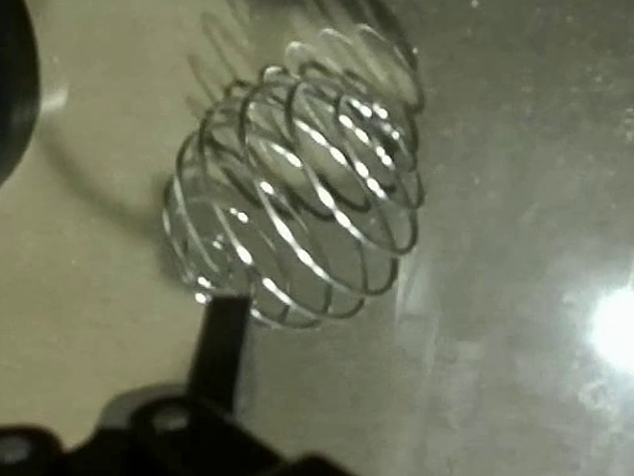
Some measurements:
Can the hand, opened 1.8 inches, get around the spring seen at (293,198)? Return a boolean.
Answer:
False
